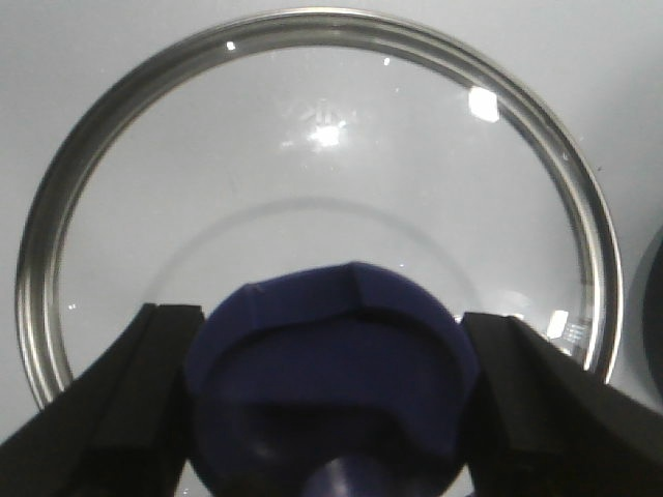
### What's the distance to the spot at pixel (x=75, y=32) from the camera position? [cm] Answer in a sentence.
From the viewpoint of this photo, the spot at pixel (x=75, y=32) is 22.3 centimeters away.

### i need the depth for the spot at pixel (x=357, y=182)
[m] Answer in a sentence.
From the lens, the spot at pixel (x=357, y=182) is about 0.240 meters away.

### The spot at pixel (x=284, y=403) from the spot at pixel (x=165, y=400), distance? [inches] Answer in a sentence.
The distance separating the spot at pixel (x=284, y=403) and the spot at pixel (x=165, y=400) is roughly 0.8 inches.

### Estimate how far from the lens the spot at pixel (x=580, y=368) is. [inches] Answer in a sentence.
From where the picture was taken, the spot at pixel (x=580, y=368) is about 3.6 inches away.

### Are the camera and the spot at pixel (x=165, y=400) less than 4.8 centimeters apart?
No

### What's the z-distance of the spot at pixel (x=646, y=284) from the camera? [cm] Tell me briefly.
The spot at pixel (x=646, y=284) sits 24.6 centimeters from the camera.

